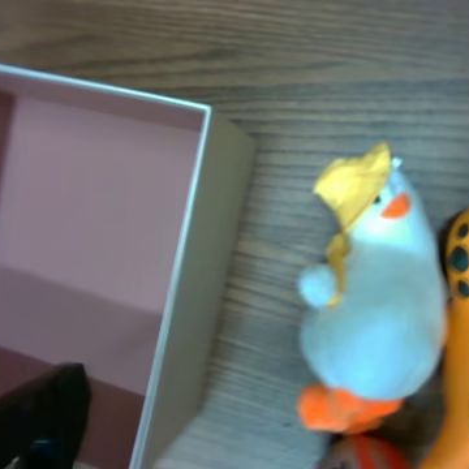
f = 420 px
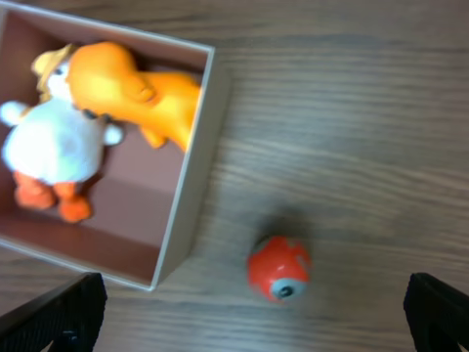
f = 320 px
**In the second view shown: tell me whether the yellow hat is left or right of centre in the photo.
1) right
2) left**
2

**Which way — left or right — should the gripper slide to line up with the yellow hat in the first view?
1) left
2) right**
2

